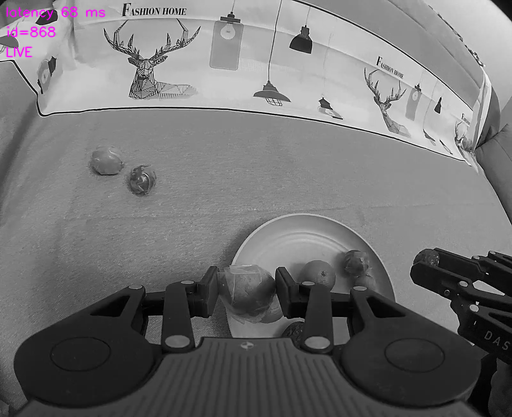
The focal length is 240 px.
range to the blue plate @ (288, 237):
0.261m
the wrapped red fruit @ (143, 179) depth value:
0.238m
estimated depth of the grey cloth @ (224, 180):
0.296m
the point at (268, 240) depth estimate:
0.249m
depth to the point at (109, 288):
0.187m
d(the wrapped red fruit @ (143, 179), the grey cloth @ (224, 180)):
0.102m
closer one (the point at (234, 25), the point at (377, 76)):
The point at (234, 25)
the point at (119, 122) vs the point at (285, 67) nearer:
The point at (119, 122)
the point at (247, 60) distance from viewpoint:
0.422m
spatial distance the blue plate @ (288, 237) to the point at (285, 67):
0.398m
